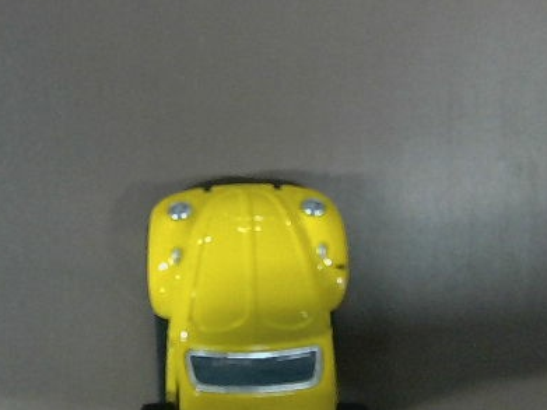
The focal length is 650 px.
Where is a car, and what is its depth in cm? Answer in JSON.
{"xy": [245, 253], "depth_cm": 14.5}
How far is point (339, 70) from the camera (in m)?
0.169
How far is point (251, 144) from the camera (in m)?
0.171
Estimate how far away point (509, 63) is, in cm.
16.9
